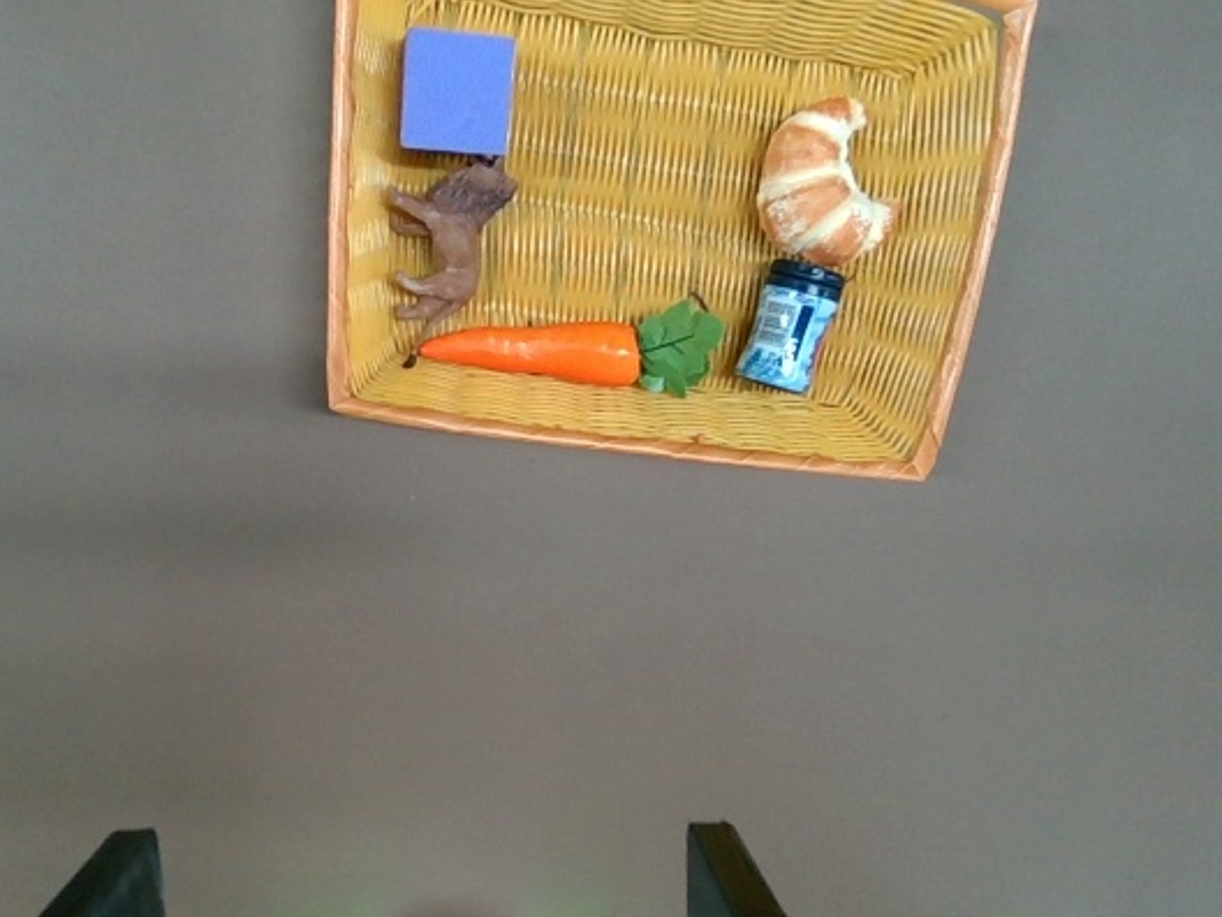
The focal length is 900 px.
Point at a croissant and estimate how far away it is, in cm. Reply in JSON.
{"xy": [818, 214], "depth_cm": 54.3}
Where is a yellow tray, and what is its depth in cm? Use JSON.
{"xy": [663, 63], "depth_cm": 55.5}
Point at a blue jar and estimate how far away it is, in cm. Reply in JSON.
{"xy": [797, 302], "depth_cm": 55.9}
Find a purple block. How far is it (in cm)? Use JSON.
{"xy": [459, 70], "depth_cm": 49.1}
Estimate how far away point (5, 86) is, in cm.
54.4
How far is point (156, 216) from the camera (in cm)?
56.9
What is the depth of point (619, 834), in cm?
71.6
